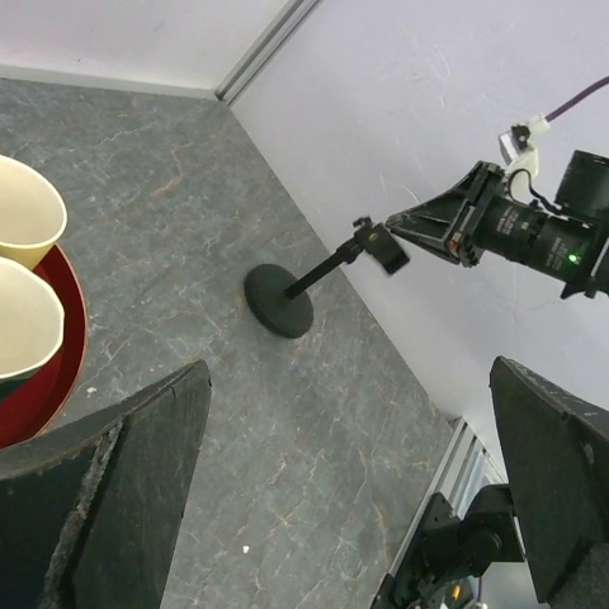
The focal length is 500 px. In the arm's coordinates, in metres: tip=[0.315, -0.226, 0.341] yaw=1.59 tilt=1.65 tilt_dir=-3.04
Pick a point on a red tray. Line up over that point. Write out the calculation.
Red tray: pixel (31, 409)
Going straight down, the gripper lands: left of the picture
Gap right in the picture ≈ -0.042 m (measured in the arm's xy plane; from this camera angle, the point appears right of the landing spot)
Gap up in the picture ≈ 0.127 m
Picture right, in the arm's axes = (cos(yaw), sin(yaw)) = (cos(1.59), sin(1.59)) = (-0.019, 1.000)
Picture up, in the arm's axes = (-sin(yaw), cos(yaw)) = (-1.000, -0.019)
Move = gap right × picture right + gap up × picture up = -0.042 × (-0.019, 1.000) + 0.127 × (-1.000, -0.019) = (-0.126, -0.044) m
Goal = tip + move = (0.315, -0.226) + (-0.126, -0.044) = (0.189, -0.270) m
Length of the move = √((-0.126)² + (-0.044)²) = 0.133 m
Lined up before the move (within 0.02 m)? 0.133 ≥ 0.02, so no
